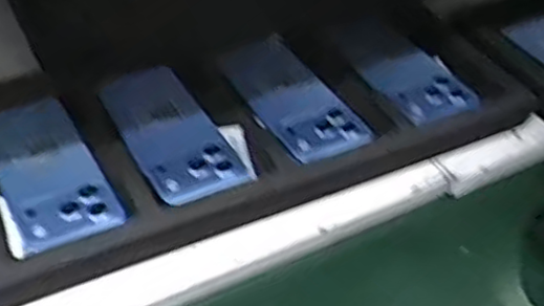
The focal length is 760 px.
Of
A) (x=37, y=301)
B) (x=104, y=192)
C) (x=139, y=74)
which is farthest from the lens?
(x=139, y=74)

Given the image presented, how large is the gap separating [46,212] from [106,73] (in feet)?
0.502

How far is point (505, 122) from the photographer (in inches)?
24.90

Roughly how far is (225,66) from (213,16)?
50mm

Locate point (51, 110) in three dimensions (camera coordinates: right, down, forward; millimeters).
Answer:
(-191, -37, 651)

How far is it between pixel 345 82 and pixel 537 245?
201mm

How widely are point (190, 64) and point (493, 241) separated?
29.5 cm

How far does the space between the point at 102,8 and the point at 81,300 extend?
27.4 centimetres

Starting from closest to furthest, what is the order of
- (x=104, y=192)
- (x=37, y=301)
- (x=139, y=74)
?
1. (x=37, y=301)
2. (x=104, y=192)
3. (x=139, y=74)

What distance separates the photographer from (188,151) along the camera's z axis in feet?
2.006

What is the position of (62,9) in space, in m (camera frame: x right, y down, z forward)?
(-0.186, -0.127, 0.664)

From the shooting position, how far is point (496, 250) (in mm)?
584

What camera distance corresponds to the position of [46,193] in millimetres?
578

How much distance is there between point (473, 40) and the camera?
650 mm

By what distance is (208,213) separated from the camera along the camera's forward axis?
22.75 inches

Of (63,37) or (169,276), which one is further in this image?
(63,37)

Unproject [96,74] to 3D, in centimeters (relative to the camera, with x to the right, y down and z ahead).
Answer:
(-15.5, -6.9, 66.5)

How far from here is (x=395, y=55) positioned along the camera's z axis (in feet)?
2.295

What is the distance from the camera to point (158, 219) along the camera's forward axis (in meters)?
0.565

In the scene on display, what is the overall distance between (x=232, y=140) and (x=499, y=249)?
0.225 meters

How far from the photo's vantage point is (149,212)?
564 millimetres
